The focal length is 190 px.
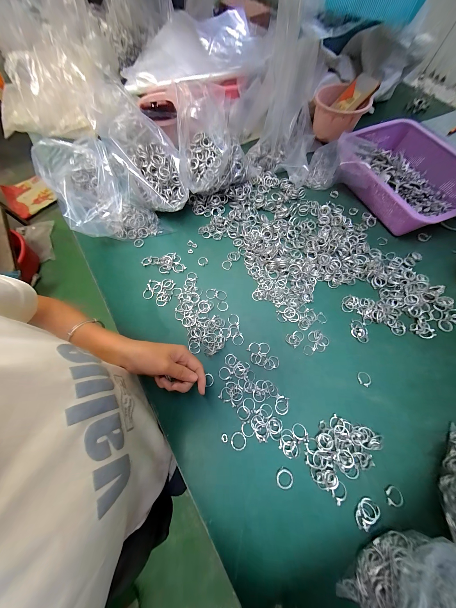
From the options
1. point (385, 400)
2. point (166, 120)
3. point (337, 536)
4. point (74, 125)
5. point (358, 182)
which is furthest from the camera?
point (74, 125)

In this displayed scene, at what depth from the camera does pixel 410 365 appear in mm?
334

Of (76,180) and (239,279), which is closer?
(239,279)

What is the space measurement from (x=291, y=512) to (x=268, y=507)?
0.104 feet

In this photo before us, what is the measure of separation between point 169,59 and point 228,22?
0.213 m

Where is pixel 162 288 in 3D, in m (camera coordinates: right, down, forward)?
(-0.137, -0.032, 0.406)

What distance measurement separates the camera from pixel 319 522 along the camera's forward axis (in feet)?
0.853

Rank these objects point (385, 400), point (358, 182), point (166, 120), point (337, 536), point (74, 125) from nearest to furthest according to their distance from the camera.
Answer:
point (337, 536) < point (385, 400) < point (358, 182) < point (166, 120) < point (74, 125)

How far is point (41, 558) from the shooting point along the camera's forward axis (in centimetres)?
12.0

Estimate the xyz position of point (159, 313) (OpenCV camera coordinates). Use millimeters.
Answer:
(-139, 20, 390)

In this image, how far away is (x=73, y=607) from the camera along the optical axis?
126mm

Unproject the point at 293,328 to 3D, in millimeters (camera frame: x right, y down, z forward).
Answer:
(126, 46, 368)

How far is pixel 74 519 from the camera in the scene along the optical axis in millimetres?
138

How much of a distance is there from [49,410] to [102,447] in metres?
0.055

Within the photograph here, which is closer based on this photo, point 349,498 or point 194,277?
point 349,498

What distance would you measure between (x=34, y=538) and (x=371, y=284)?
0.536 metres

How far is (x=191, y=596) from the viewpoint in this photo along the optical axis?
0.726 meters

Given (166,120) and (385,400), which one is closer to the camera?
(385,400)

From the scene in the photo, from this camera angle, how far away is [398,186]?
0.451 m

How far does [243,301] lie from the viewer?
0.396 m

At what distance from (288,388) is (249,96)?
73.4 cm

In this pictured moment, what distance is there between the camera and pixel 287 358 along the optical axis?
0.346 metres

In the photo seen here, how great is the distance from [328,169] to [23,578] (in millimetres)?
763
